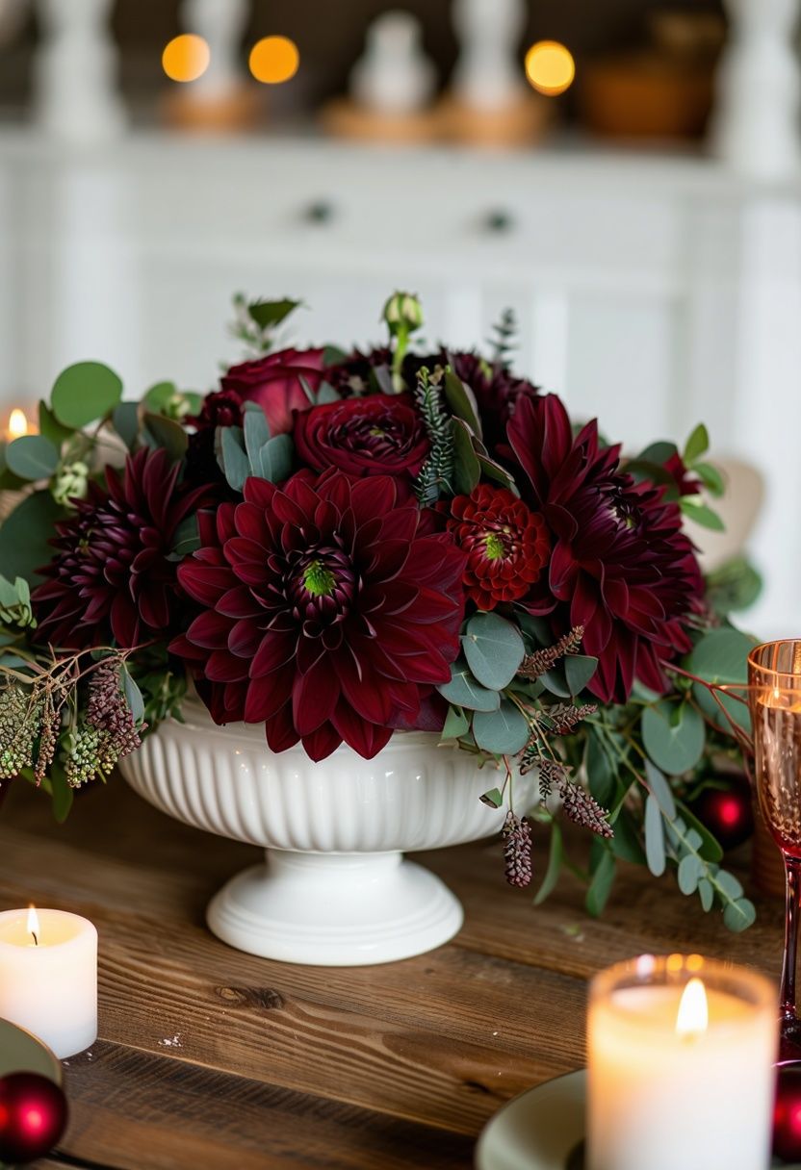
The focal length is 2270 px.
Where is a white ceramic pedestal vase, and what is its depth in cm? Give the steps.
Location: (324, 838)
Opposite edges: (124, 775), (454, 898)
Span in pixels = √((454 - 124)² + (898 - 775)²) = 352 px
Real span ≈ 17.2 cm
Depth = focal length × real span / span in pixels = 2270 × 17.2 / 352 = 110.9 cm
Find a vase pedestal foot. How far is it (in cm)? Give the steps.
Location: (335, 908)
Opposite edges: (209, 908), (461, 910)
Span in pixels = √((461 - 209)² + (910 - 908)²) = 252 px
Real span ≈ 12.6 cm
Depth = focal length × real span / span in pixels = 2270 × 12.6 / 252 = 113.5 cm
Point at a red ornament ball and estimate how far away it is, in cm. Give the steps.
Location: (727, 811)
Opposite edges: (720, 775), (734, 849)
Span in pixels = √((734 - 720)² + (849 - 775)²) = 75 px
Real span ≈ 3.9 cm
Depth = focal length × real span / span in pixels = 2270 × 3.9 / 75 = 118.0 cm
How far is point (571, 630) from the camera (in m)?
1.053
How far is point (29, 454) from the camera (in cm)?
118.9
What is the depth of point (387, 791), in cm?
108.2
